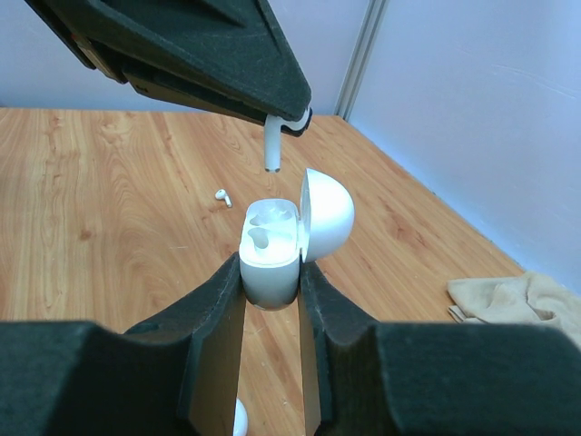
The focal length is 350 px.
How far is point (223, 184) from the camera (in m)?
0.55
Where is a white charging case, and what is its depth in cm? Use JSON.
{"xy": [279, 238], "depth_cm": 12.2}
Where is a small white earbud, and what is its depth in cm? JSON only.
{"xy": [221, 195], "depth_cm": 51.0}
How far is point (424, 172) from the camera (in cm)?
73.3
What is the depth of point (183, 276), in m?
0.39
